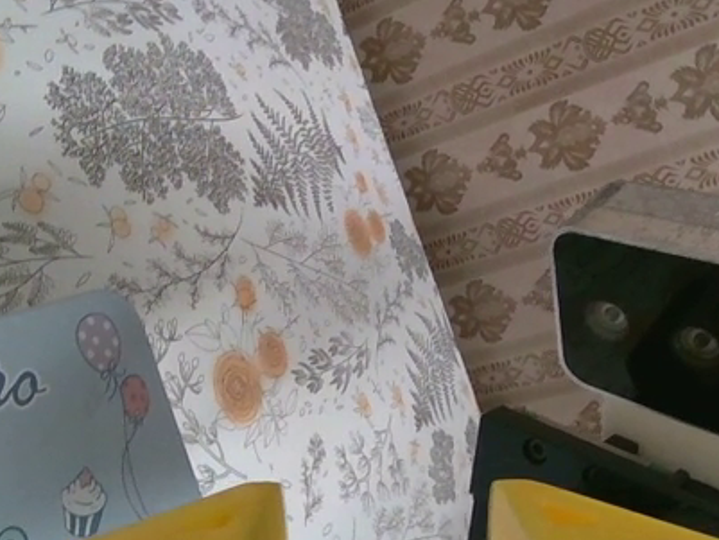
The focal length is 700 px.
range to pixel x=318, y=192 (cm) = 51.7
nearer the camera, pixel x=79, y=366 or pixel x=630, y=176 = pixel x=79, y=366
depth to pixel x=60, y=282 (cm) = 28.9
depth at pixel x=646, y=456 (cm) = 16.9
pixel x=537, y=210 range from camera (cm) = 68.1
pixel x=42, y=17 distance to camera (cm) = 32.1
